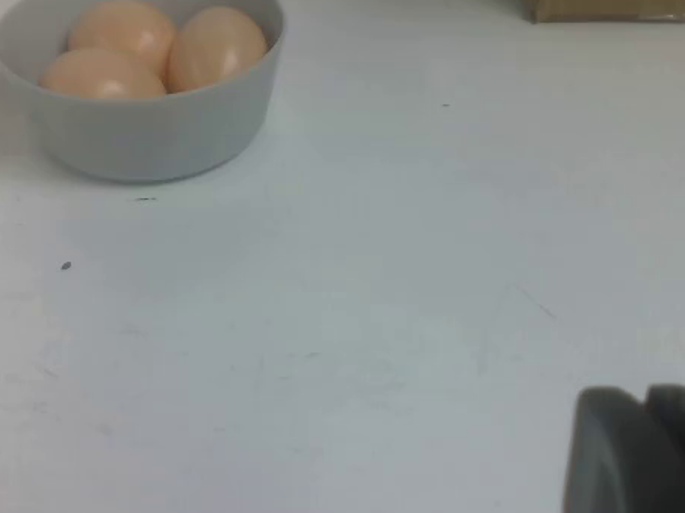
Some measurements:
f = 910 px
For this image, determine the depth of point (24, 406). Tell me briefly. Looks like 28.3 cm.
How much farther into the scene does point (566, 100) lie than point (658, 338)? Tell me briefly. 11.3 cm, approximately.
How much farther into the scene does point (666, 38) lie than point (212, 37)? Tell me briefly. Around 9.7 cm, I think.
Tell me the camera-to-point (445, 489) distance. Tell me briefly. Looks like 26.3 cm.
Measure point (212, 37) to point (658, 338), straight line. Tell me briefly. 20.4 cm or so.
